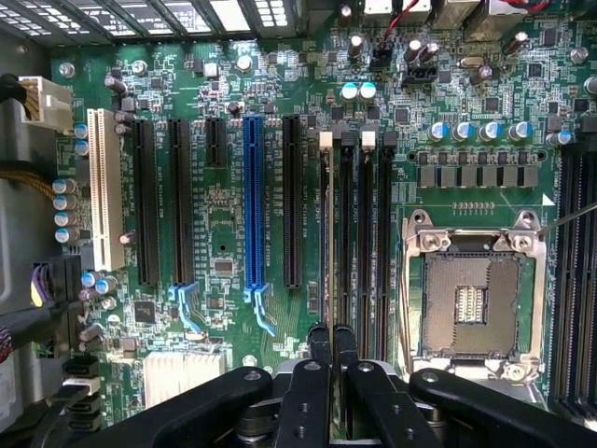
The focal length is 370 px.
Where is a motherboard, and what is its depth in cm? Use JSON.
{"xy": [351, 175], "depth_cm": 19.4}
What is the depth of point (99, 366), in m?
0.218
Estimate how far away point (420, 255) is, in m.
0.197
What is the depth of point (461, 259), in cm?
19.5
